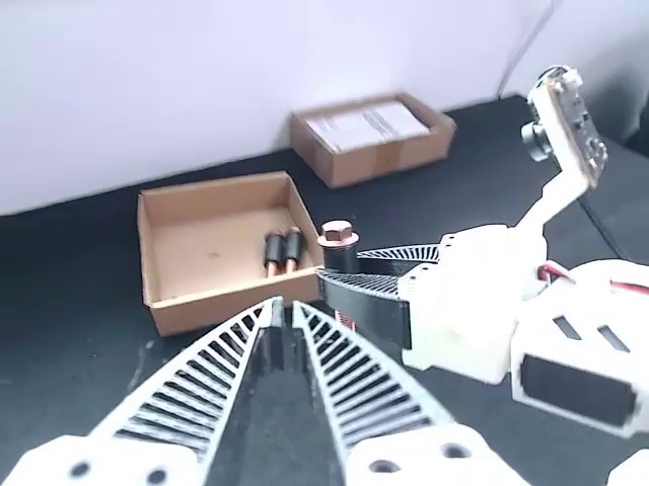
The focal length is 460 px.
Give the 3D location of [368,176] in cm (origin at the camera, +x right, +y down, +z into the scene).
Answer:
(6.7, -7.3, 57.3)

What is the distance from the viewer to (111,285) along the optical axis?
0.412 meters

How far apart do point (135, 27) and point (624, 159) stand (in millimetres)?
695

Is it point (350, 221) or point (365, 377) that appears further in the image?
point (350, 221)

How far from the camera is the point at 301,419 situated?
0.339m

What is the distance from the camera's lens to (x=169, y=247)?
443mm

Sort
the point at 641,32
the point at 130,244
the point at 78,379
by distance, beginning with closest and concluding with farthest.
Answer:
the point at 78,379, the point at 130,244, the point at 641,32

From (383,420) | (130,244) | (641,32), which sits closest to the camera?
(383,420)

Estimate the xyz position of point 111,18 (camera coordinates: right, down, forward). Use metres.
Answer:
(-0.184, -0.196, 0.418)

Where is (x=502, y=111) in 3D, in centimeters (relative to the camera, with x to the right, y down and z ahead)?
(31.5, -20.7, 77.6)

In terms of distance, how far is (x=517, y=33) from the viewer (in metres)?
0.702

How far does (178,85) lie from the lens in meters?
0.489

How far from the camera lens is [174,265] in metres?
0.429

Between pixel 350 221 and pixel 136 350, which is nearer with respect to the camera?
pixel 136 350

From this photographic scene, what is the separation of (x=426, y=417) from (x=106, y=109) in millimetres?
473

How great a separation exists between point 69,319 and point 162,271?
8.3cm

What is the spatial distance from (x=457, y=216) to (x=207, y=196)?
0.952ft

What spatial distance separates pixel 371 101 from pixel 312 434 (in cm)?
44.4

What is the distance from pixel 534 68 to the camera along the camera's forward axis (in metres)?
0.778

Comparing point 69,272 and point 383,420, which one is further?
point 69,272

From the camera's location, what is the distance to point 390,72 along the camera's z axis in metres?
0.624

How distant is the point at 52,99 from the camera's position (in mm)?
434

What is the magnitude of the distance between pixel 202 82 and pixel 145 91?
60 millimetres
